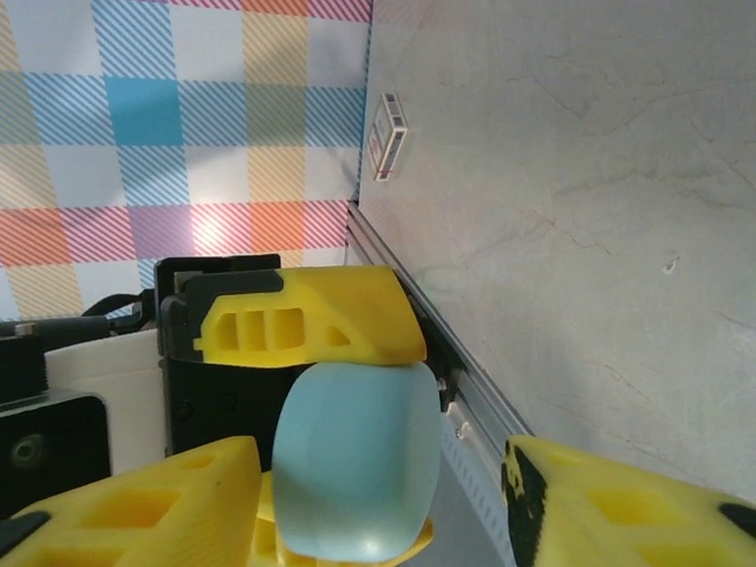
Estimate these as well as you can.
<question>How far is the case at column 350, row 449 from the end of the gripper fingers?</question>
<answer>Looks like 10 millimetres.</answer>
